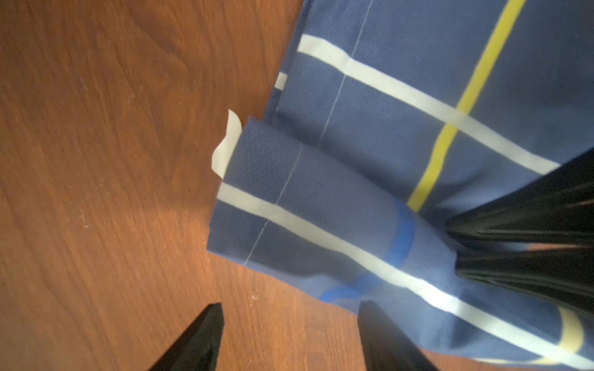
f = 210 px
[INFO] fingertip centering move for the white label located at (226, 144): 4.4cm to the left; 5.0cm up.
